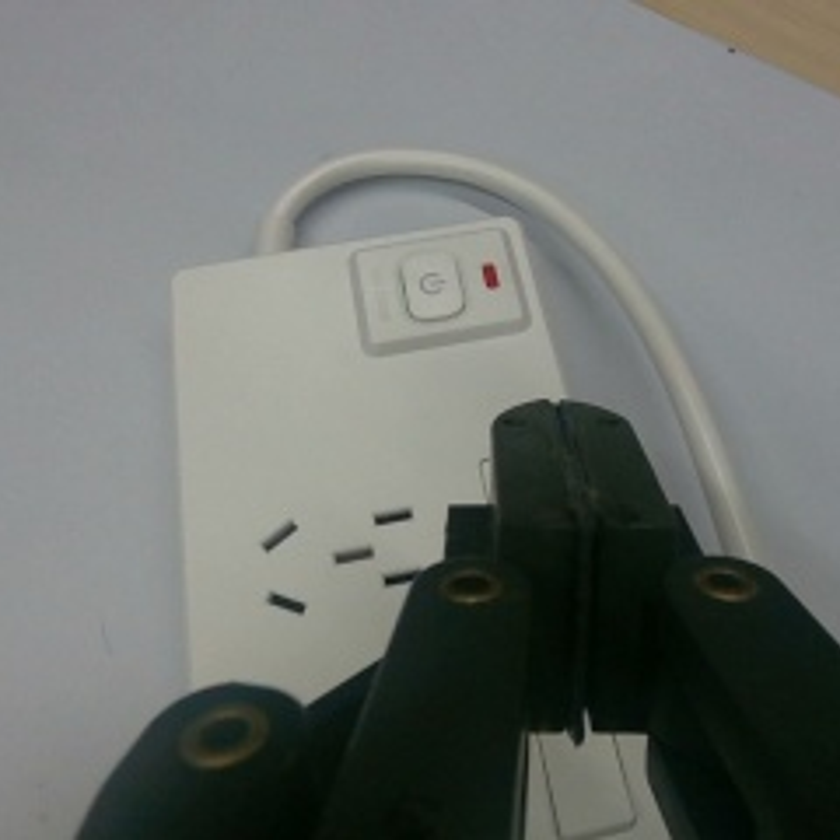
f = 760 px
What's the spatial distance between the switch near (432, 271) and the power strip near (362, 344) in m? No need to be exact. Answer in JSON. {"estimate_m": 0.02}
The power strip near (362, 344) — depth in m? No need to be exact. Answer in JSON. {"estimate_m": 0.17}
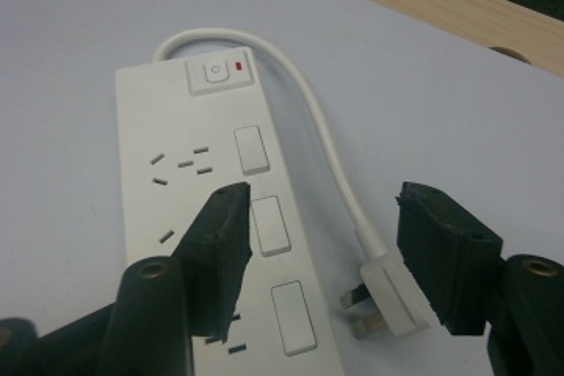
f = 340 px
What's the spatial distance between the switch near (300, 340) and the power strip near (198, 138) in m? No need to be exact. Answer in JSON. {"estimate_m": 0.12}
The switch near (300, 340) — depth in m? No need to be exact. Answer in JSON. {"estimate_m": 0.14}
